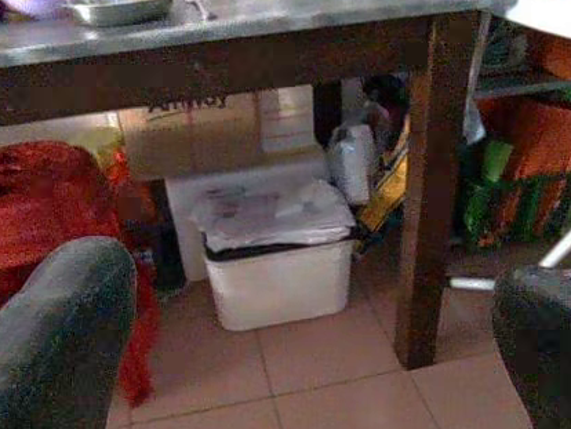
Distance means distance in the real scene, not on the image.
Question: Work out how far the spot at (127, 312) is from the spot at (197, 91).
Answer: around 65.6 cm

Question: I need to know which of the spot at (251, 304) and the spot at (197, 91) is farther from the camera.
Answer: the spot at (251, 304)

Question: depth from camera for the spot at (127, 312)
Answer: around 9.8 cm

Question: How far into the scene is the spot at (284, 388), counting from the camera?
Answer: around 108.6 cm

Question: What's the camera's distance to the spot at (101, 403)?
Answer: around 8.5 cm

Question: Find the distance between the spot at (556, 421) and the camera.
Answer: around 8.1 cm

Question: What's the spatial distance between the spot at (556, 421) and the spot at (251, 304)?
Answer: around 112.1 cm

